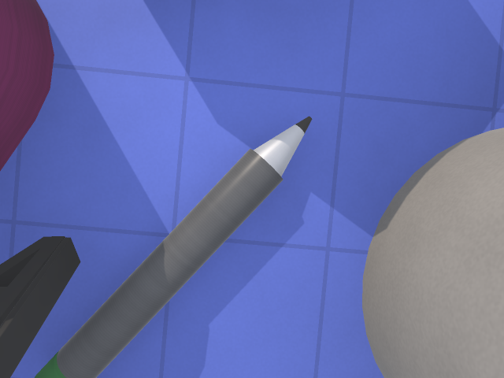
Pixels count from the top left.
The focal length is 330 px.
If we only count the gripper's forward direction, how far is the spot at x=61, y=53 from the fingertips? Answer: The gripper's remaining advance to be level with the spot at x=61, y=53 is 34 millimetres.
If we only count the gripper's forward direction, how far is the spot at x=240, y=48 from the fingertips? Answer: The gripper's remaining advance to be level with the spot at x=240, y=48 is 36 millimetres.
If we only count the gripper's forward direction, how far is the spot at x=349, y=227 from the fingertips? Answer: The gripper's remaining advance to be level with the spot at x=349, y=227 is 12 millimetres.
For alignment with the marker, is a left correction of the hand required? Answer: yes
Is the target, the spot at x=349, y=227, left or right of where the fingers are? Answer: To line up with the spot at x=349, y=227, the gripper must shift right.
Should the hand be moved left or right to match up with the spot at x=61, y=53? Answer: Aligning the TCP with the spot at x=61, y=53 requires a shift to the left.
